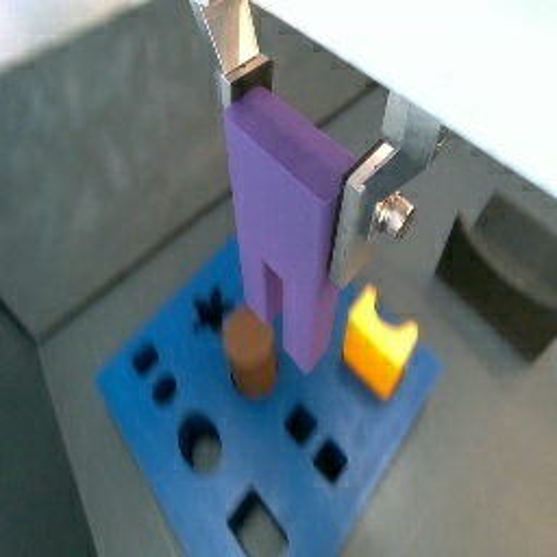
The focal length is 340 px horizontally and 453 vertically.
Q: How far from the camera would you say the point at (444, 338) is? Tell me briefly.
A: The point at (444, 338) sits 0.368 m from the camera.
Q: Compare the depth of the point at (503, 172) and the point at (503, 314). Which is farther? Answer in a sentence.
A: Of the point at (503, 172) and the point at (503, 314), the more distant from the viewpoint is the point at (503, 172).
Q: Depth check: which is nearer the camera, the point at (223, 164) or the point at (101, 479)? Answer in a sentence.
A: Between the point at (223, 164) and the point at (101, 479), the one more in the foreground is the point at (101, 479).
